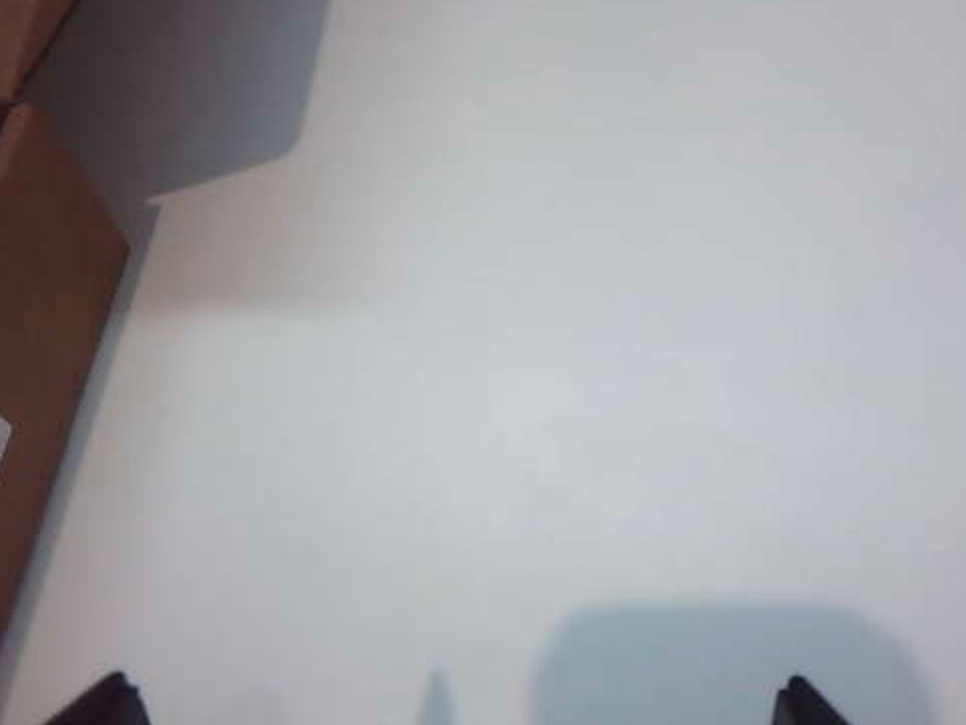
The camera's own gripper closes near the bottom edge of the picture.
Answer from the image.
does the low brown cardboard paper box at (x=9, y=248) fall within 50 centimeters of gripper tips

yep

